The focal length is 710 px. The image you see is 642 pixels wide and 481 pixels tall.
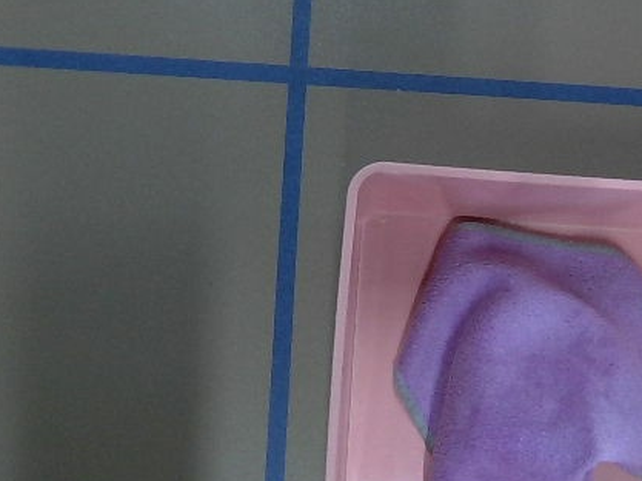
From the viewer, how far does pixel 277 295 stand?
38.8cm

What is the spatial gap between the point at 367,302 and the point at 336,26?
0.506 ft

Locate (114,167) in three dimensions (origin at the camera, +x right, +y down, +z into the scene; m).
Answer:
(-0.110, -0.039, 0.392)

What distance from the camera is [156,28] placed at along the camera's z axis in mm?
397

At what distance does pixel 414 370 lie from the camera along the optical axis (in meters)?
0.372

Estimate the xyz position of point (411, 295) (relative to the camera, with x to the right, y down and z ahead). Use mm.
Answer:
(50, 30, 387)

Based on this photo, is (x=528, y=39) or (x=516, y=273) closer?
(x=516, y=273)

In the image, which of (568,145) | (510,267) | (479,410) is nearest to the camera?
(479,410)

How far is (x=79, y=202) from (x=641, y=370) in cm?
30.4

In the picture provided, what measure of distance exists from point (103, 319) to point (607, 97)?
0.302 metres

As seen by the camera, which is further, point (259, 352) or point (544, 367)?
point (259, 352)

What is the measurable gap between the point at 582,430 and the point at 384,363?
10.7 cm

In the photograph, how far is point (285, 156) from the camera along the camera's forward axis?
1.287 feet

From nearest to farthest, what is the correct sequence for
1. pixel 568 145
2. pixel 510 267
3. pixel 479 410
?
pixel 479 410, pixel 510 267, pixel 568 145

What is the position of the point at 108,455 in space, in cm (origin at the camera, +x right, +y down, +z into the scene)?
(-10.9, 11.1, 38.1)

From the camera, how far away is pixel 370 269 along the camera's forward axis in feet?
1.266

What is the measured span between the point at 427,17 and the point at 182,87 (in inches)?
5.56

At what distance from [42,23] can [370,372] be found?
0.847 feet

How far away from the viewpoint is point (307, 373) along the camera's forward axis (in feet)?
1.265

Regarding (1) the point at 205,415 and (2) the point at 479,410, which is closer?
(2) the point at 479,410

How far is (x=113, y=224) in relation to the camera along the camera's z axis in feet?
1.278

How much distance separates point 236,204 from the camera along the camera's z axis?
0.391 meters

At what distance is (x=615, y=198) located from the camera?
315mm
